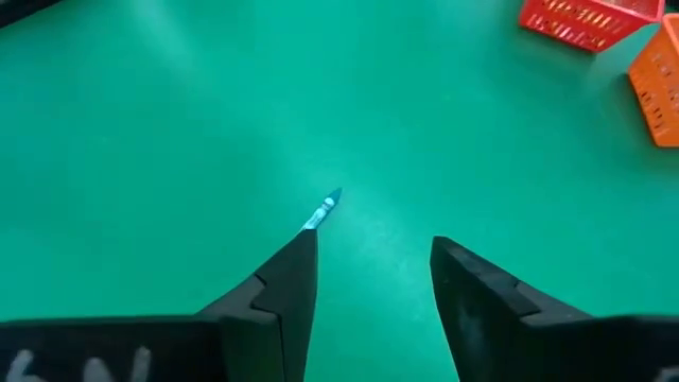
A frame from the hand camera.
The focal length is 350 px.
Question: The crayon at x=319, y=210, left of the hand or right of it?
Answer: Should be left.

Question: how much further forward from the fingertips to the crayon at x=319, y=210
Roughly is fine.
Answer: 16 cm in the pointing direction.

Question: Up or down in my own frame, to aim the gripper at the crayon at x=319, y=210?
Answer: You'd move down.

